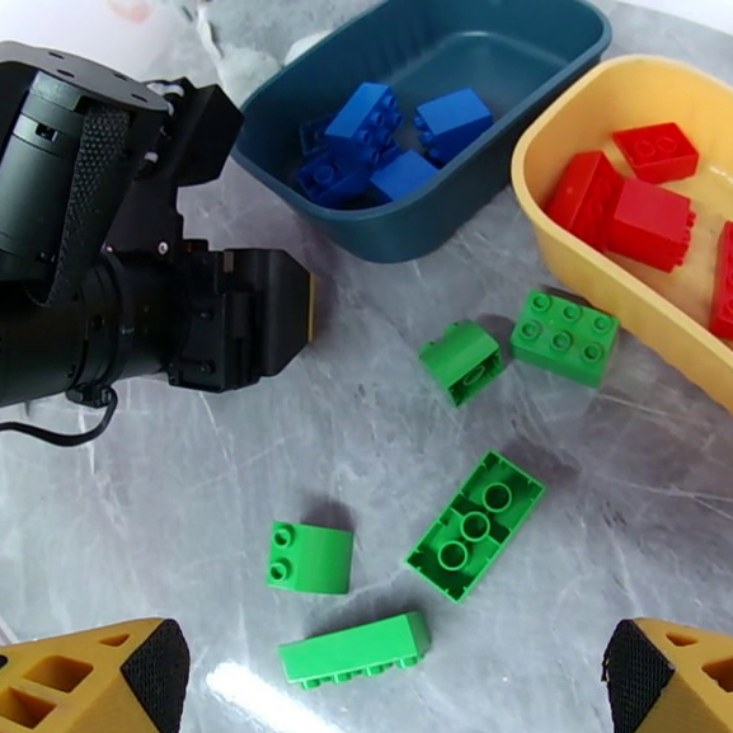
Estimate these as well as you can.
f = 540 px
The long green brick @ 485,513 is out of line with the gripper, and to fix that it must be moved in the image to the left.
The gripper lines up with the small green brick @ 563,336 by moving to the right.
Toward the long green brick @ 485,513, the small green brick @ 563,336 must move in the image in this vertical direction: down.
